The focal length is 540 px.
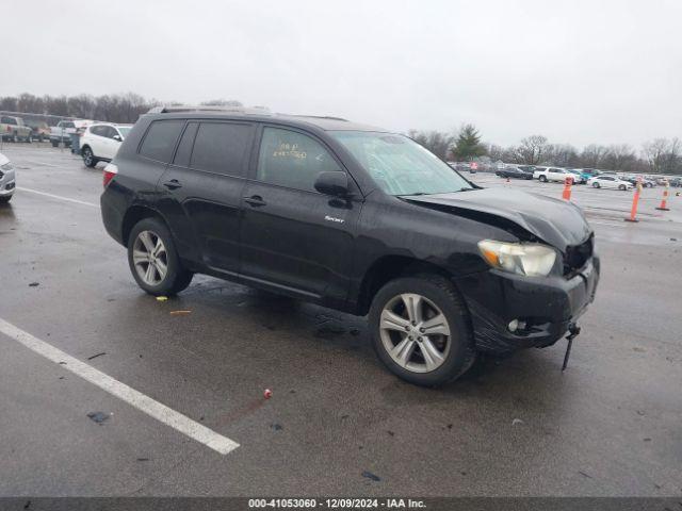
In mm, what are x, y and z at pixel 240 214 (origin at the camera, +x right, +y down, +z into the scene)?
(-872, -355, 4648)

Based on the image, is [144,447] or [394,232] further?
[394,232]

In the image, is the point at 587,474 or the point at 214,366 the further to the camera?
the point at 214,366

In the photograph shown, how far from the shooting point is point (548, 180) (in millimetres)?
55562

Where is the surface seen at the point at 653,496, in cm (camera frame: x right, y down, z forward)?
(159, 123, 272)

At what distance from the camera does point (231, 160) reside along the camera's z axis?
15.9ft

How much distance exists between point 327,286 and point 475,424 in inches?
59.6

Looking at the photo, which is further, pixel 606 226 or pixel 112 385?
pixel 606 226

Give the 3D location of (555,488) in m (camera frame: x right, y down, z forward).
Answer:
(1.11, 1.21, 2.79)

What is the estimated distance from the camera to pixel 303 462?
291 cm

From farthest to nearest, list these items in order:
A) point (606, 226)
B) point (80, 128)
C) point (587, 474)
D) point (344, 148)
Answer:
point (80, 128) > point (606, 226) > point (344, 148) > point (587, 474)

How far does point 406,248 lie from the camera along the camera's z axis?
12.3 feet

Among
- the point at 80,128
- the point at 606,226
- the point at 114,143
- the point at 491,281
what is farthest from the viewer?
the point at 80,128

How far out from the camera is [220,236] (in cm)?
482

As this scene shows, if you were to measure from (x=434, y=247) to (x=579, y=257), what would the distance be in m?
1.13

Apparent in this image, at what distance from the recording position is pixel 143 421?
3260 mm

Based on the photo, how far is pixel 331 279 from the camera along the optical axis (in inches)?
165

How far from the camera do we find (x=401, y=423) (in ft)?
11.0

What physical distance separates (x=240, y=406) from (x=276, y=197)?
1761 mm

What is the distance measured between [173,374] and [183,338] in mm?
710

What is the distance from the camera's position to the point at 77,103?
78125 millimetres

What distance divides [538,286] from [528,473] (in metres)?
1.13

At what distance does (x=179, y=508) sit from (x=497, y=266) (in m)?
2.29
